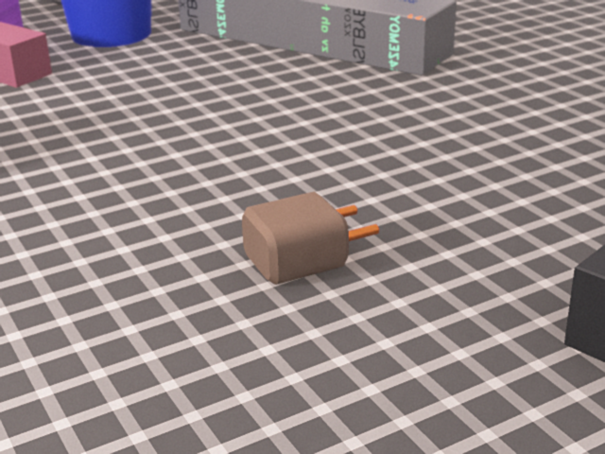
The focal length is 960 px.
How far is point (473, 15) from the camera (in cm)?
68.9
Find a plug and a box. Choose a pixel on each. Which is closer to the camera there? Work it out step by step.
Plug: at (299, 236), depth ≈ 37.4 cm
Box: at (336, 28), depth ≈ 60.4 cm
Depths: 37.4 < 60.4
Closer to the camera: plug
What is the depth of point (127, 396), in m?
0.326
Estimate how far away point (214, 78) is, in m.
0.590
